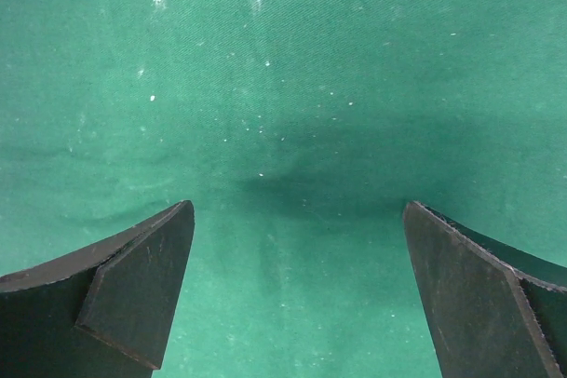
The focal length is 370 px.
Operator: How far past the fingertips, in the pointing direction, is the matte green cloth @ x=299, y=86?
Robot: I'd say 3.8 cm.
